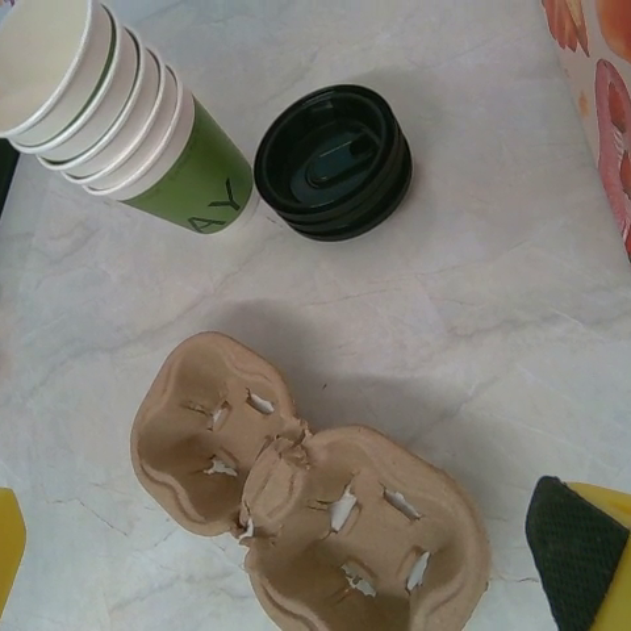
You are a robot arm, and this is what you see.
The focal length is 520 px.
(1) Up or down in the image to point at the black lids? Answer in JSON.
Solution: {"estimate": "up"}
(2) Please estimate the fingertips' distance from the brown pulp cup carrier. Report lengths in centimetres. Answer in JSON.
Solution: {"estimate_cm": 25.9}
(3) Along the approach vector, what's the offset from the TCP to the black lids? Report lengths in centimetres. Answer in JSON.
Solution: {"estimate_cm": 26.3}
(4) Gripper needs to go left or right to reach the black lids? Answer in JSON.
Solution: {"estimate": "right"}
